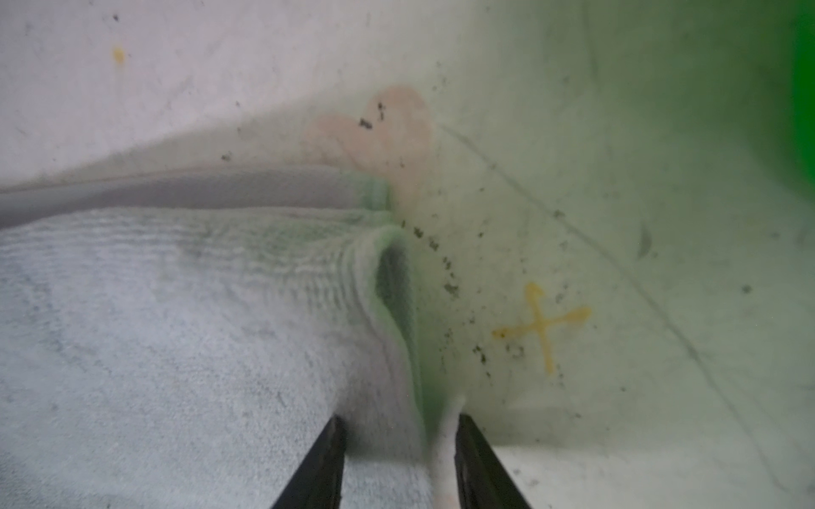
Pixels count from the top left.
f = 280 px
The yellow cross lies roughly 6.5 cm from the fingertips.
